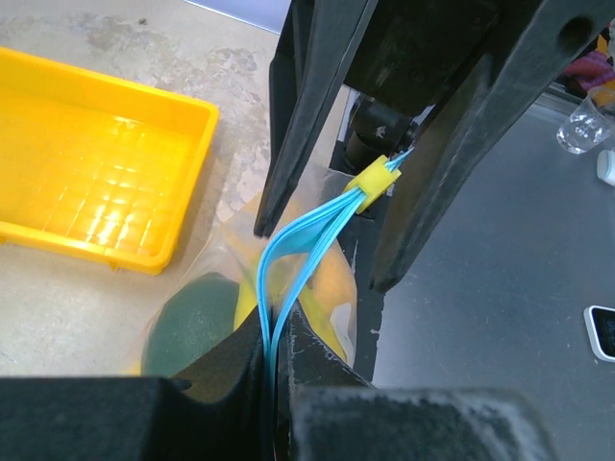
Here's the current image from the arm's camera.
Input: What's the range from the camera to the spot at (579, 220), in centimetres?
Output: about 69.7 cm
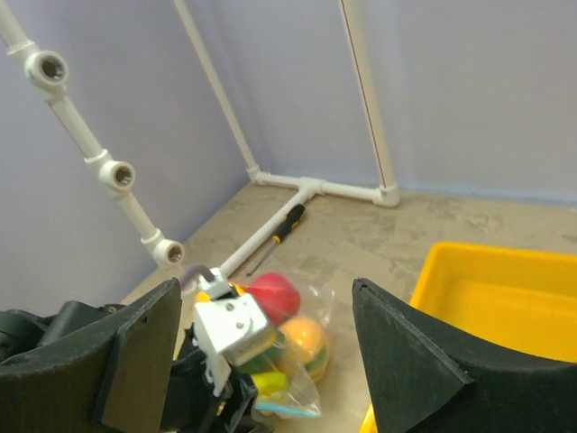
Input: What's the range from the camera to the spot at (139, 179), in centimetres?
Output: about 82.2 cm
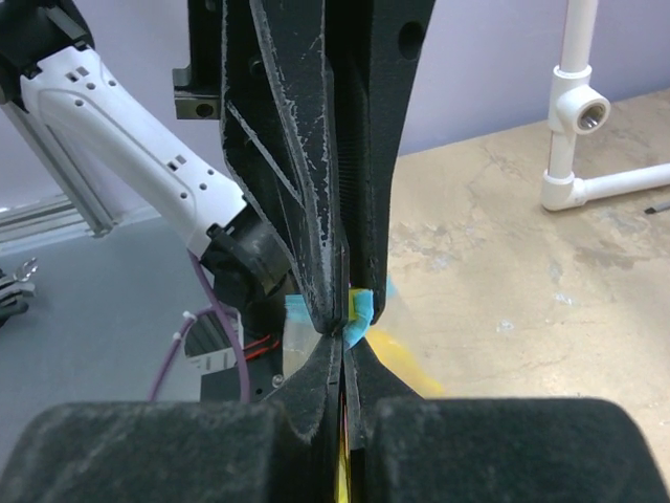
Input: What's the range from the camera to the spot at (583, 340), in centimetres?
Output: about 41.9 cm
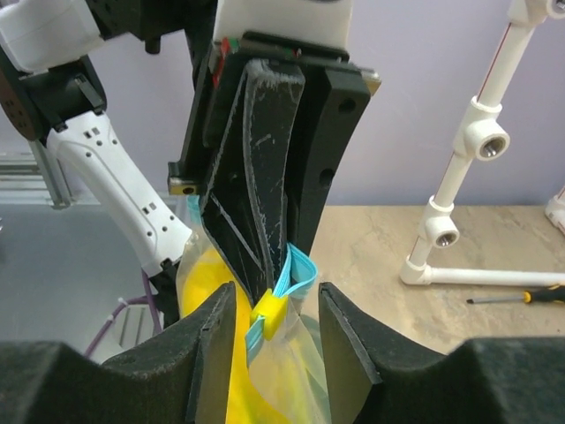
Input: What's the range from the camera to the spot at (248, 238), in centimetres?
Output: about 18.7 cm
